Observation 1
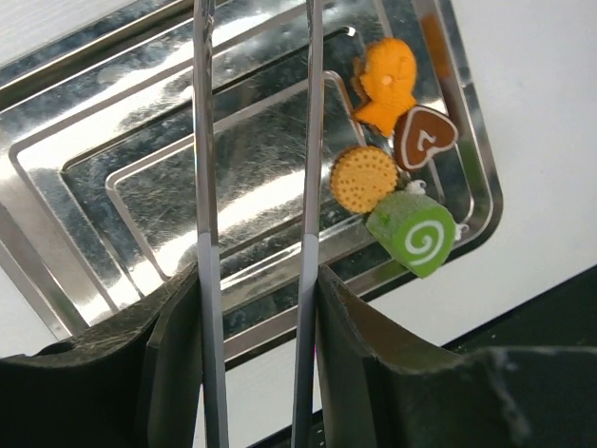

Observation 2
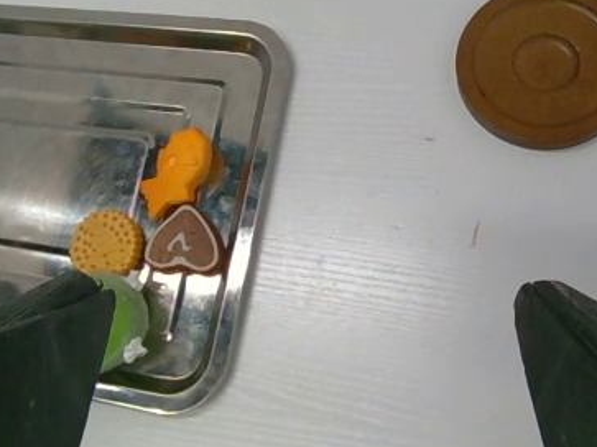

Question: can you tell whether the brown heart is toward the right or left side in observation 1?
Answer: right

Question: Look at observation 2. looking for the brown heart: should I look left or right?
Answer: left

